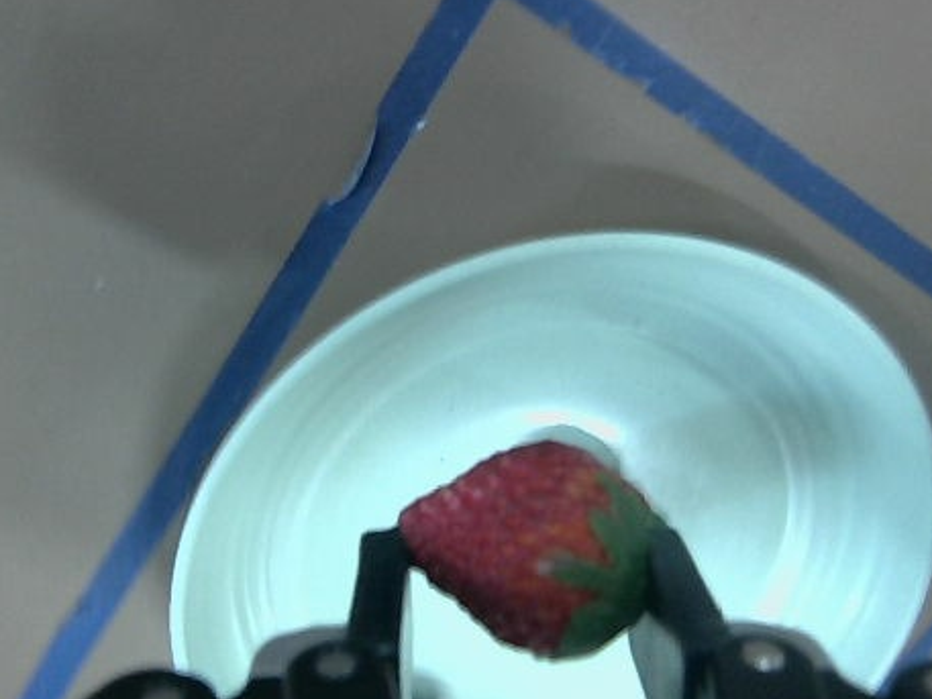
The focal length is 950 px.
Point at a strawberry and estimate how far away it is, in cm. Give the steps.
Location: (533, 539)
Opposite edges: (461, 476), (635, 621)
Apparent span = √((635 - 461)² + (621 - 476)²) = 226 px
Real span ≈ 3.5 cm
Distance from the camera = focal length · real span / apparent span = 950 · 3.5 / 226 = 14.7 cm
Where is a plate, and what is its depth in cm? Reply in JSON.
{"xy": [747, 398], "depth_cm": 24.4}
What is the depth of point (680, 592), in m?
0.13
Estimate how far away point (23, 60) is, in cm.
19.0
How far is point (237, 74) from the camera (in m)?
0.20
